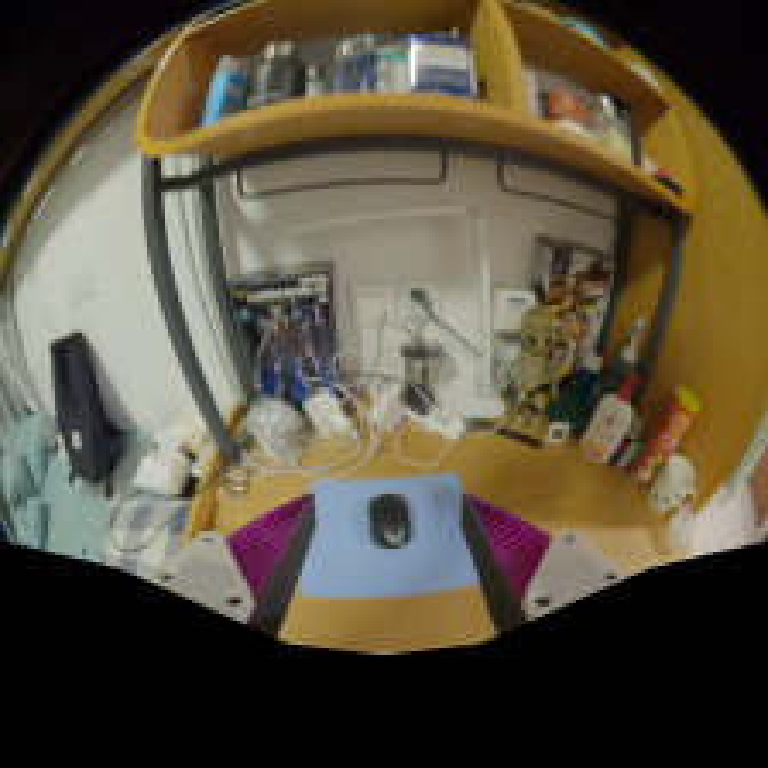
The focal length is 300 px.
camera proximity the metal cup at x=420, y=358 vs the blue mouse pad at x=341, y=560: blue mouse pad
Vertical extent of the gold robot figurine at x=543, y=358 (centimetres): 21.8
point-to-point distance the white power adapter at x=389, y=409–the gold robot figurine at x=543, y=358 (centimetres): 33.3
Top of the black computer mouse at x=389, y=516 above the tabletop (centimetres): 4.8
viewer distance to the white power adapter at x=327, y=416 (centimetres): 56.7
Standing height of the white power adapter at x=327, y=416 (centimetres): 6.3
